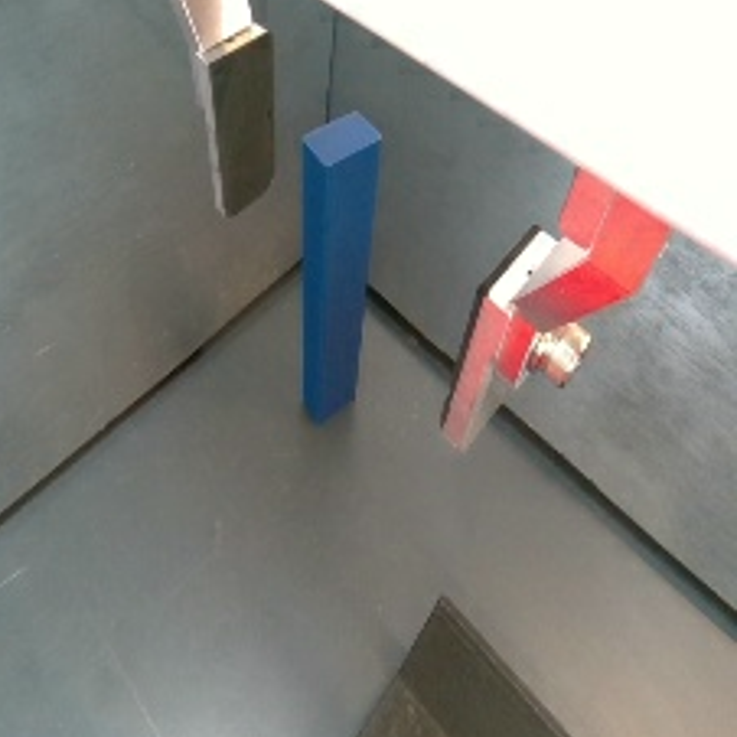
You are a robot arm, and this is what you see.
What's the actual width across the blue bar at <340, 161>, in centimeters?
roughly 3.4 centimeters

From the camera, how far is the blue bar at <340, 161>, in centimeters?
roughly 22.4 centimeters

